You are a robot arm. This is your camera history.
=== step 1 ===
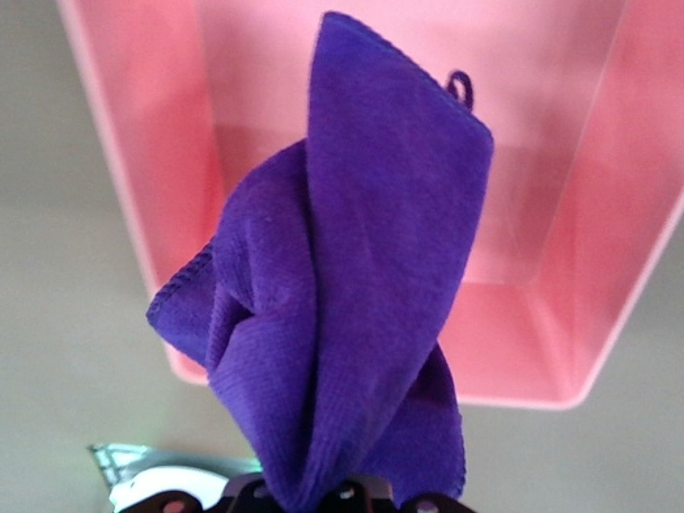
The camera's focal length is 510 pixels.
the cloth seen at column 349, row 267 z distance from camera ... 14.2 cm
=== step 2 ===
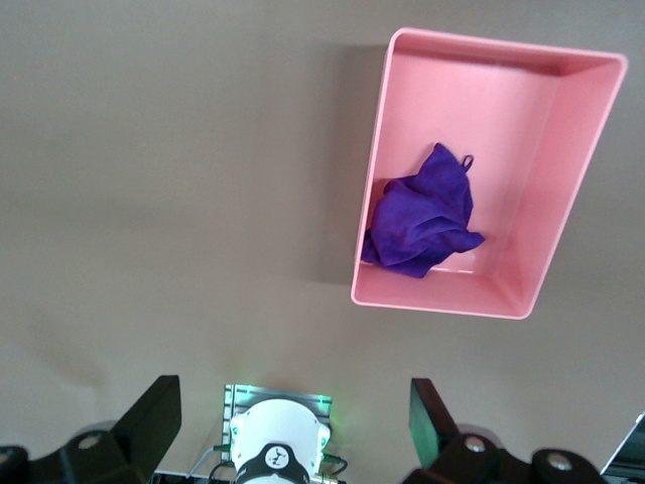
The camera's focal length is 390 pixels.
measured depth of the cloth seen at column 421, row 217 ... 49.8 cm
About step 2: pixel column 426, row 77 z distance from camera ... 48.7 cm
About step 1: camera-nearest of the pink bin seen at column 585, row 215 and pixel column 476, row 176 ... Pixel column 476, row 176
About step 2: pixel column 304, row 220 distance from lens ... 56.8 cm
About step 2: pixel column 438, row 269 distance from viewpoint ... 60.3 cm
